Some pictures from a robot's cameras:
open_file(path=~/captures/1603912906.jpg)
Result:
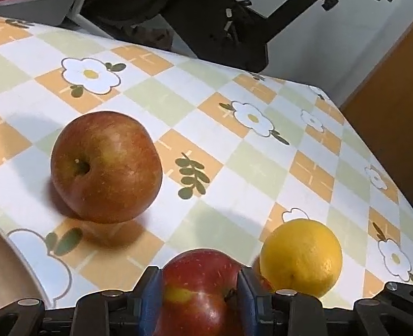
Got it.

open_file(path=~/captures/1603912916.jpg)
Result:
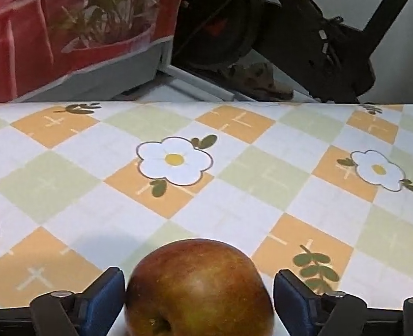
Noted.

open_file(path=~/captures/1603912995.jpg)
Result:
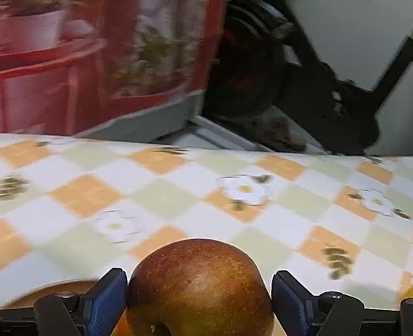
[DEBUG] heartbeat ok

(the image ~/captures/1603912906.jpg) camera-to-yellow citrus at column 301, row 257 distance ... 8.7 in
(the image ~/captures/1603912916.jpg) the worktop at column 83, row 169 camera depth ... 10.1 in
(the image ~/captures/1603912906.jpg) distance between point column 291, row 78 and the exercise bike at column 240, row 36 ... 14.4 in
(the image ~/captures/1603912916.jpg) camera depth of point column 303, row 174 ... 11.4 in
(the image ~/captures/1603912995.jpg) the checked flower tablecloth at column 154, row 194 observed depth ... 15.1 in
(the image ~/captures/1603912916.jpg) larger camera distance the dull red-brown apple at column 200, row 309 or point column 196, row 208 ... point column 196, row 208
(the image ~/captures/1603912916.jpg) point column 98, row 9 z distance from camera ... 34.3 in
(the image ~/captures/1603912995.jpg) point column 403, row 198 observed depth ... 18.6 in
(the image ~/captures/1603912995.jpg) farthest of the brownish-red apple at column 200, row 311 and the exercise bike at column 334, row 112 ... the exercise bike
